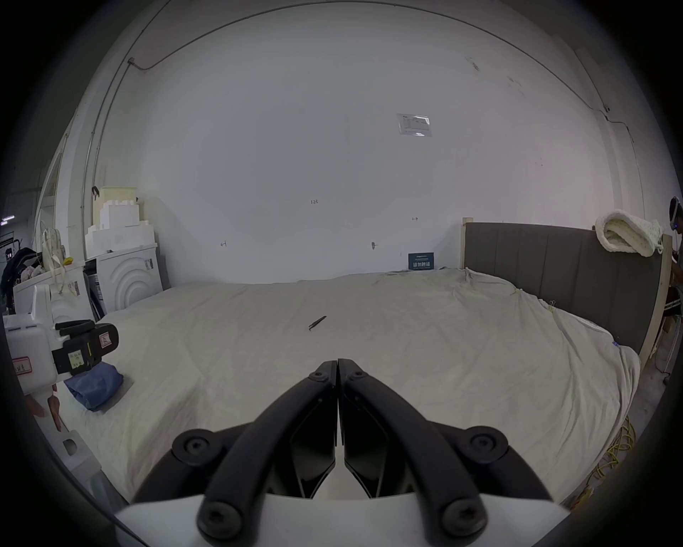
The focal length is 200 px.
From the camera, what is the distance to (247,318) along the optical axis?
0.67m

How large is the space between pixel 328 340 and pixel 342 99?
138.5 centimetres

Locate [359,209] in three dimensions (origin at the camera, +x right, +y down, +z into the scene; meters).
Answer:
(0.103, -0.385, 1.160)

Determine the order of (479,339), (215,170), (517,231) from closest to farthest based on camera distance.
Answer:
(479,339) < (517,231) < (215,170)

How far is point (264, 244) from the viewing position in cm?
120.4

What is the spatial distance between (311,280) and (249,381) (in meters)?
0.81

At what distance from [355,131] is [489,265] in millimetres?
1081

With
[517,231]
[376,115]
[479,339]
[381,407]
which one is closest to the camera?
[381,407]

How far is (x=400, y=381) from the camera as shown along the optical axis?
351 millimetres

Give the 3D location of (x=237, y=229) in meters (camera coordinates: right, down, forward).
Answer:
(-0.679, -0.289, 1.183)

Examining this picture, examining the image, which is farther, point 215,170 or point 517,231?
point 215,170

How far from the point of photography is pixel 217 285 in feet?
3.71

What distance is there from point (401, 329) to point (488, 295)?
43.4 cm

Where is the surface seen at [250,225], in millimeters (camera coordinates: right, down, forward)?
(-580, -305, 1179)

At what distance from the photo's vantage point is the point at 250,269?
123.7 cm

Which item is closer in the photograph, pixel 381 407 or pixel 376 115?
pixel 381 407

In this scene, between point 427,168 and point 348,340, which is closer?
point 348,340

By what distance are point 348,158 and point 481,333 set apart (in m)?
1.12

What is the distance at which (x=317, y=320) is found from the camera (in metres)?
0.64

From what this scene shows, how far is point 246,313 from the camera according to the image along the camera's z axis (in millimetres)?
706

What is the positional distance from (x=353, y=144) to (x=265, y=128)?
58.6cm

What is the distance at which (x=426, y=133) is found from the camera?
1.03 metres

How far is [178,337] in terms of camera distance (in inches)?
19.65
